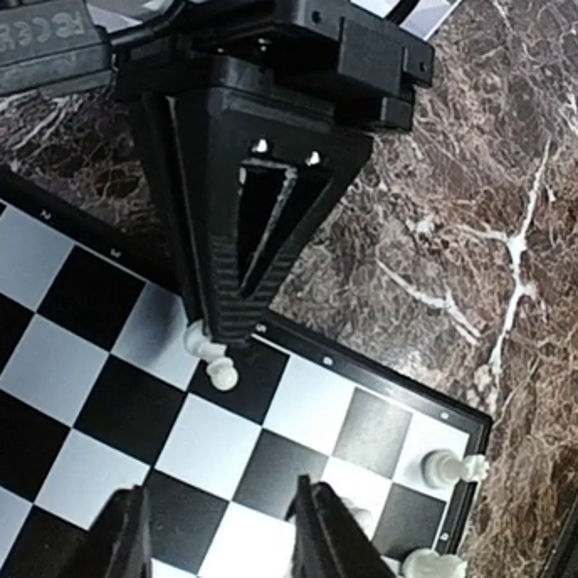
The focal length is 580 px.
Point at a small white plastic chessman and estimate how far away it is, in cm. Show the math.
Position in the image: (220, 370)
Edges: (188, 326), (234, 386)
Size in the image = sqrt((234 - 188)**2 + (386 - 326)**2) = 76 px
True size ~ 2.4 cm
Distance from the camera = focal length * true size / size in the image = 580 * 2.4 / 76 = 18.3 cm
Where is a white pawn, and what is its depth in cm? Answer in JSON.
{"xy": [427, 570], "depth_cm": 18.6}
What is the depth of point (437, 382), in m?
0.254
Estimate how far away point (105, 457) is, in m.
0.191
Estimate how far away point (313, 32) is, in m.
0.137
